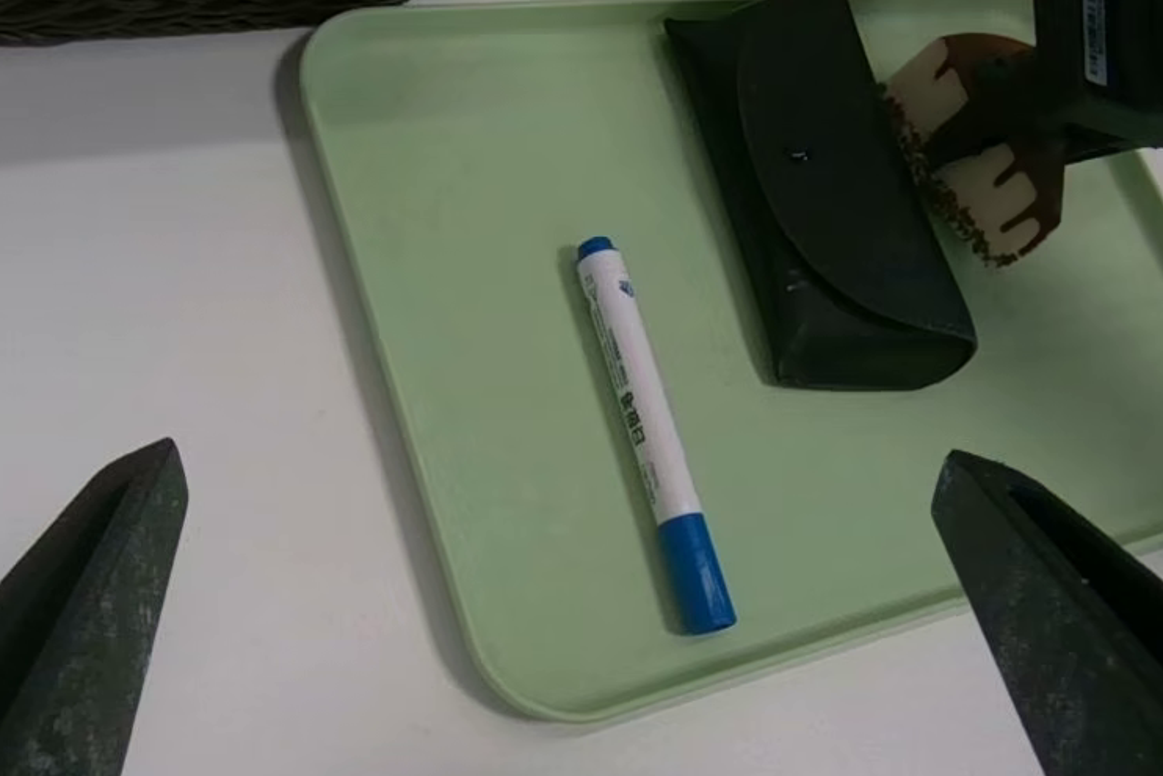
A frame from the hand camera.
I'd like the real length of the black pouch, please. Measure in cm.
16.3 centimetres
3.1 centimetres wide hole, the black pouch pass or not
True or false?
False
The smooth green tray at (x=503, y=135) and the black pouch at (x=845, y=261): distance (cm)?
13.5 centimetres
